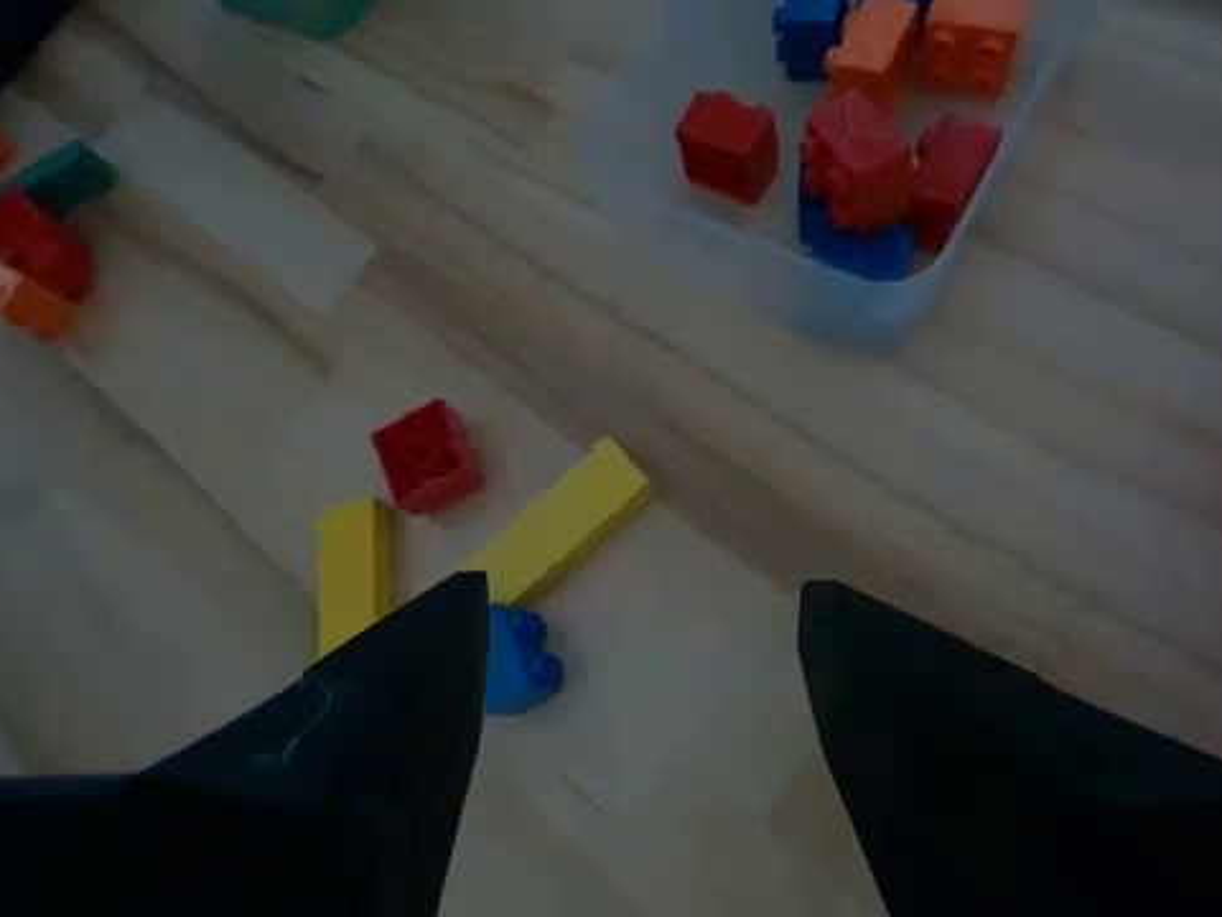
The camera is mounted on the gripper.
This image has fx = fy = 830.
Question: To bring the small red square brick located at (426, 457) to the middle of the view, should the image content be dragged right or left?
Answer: right

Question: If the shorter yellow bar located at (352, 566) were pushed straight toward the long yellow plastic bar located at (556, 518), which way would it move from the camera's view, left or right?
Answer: right

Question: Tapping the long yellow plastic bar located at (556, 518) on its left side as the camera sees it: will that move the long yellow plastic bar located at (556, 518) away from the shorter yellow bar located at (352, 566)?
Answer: yes

